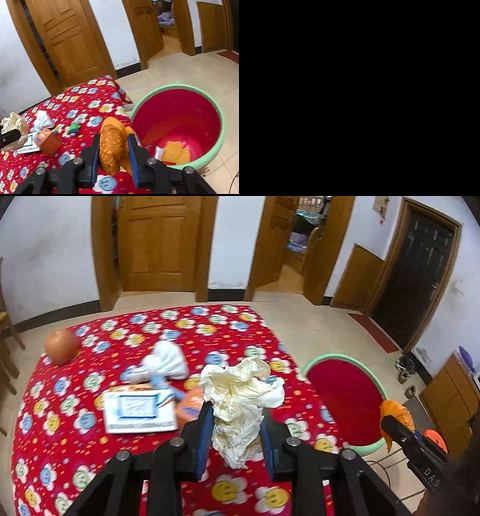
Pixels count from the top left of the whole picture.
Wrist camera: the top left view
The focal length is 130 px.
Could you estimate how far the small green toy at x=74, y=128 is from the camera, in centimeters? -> 27.7
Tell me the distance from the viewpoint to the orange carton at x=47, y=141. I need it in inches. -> 9.0
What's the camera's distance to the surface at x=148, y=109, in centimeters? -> 36.0
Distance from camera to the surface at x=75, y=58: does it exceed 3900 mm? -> no
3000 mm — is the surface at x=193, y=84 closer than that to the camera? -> yes
